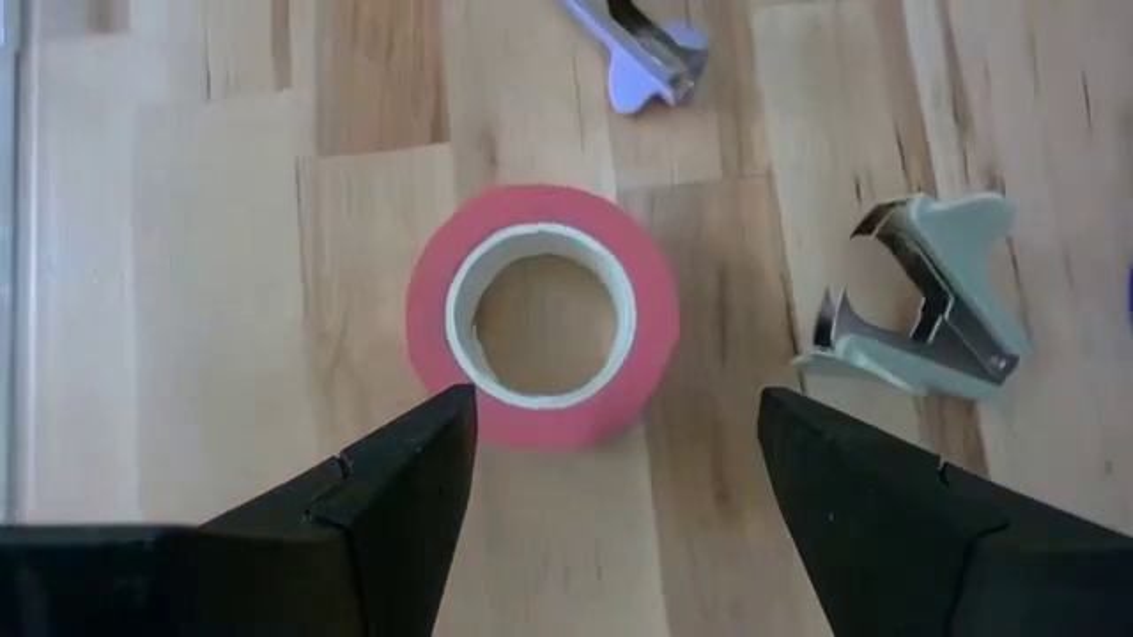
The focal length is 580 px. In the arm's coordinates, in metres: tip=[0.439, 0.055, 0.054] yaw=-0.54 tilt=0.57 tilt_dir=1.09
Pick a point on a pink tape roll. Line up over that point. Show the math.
Pink tape roll: pixel (544, 317)
Where the gripper would land: (619, 428)
Error right in the picture ~ -0.019 m
Error up in the picture ~ 0.030 m
Picture right, in the arm's axes = (cos(yaw), sin(yaw)) = (cos(-0.54), sin(-0.54)) = (0.858, -0.514)
Picture up, in the arm's axes = (-sin(yaw), cos(yaw)) = (0.514, 0.858)
Move = error right * picture right + error up * picture up = -0.019 * (0.858, -0.514) + 0.030 * (0.514, 0.858) = (-0.001, 0.036) m
New position = tip + move = (0.439, 0.055) + (-0.001, 0.036) = (0.438, 0.091) m
Distance to move = sqrt((-0.001)**2 + 0.036**2) = 0.036 m
Already lined up (within 0.02 m)? 0.036 >= 0.02, so no
